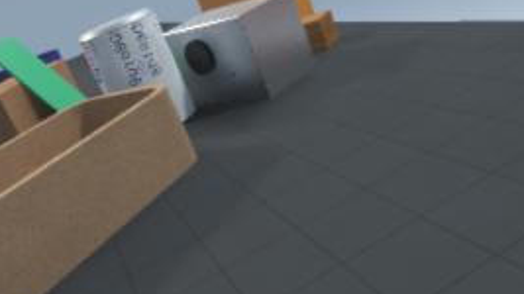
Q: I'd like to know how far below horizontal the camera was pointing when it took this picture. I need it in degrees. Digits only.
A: 21
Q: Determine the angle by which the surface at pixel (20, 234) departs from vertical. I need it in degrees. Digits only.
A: 0
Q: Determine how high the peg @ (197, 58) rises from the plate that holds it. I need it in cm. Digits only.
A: 0.7
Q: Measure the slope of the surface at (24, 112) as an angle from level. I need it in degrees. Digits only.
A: 90
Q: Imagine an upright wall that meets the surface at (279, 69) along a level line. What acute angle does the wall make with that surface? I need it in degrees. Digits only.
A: 0
